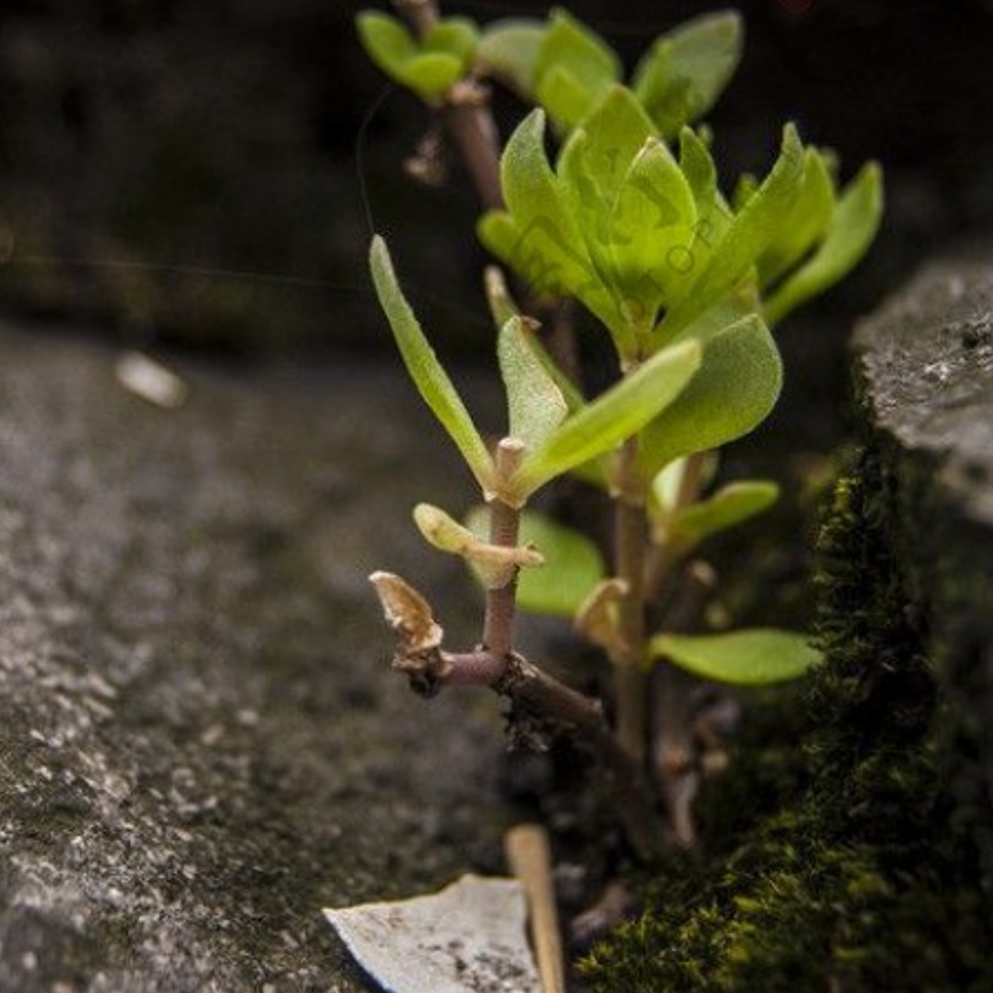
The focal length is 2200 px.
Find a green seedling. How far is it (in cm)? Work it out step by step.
Position in the image: (669, 335)
Opposite edges: (604, 40), (635, 845)
Apparent size = √((635 - 604)² + (845 - 40)²) = 806 px
Real size ≈ 6.1 cm
Distance = focal length × real size / apparent size = 2200 × 6.1 / 806 = 16.7 cm
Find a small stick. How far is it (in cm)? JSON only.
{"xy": [542, 929], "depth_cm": 17.1}
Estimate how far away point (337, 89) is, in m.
0.227
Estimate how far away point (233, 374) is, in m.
0.231
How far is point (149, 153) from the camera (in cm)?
23.1
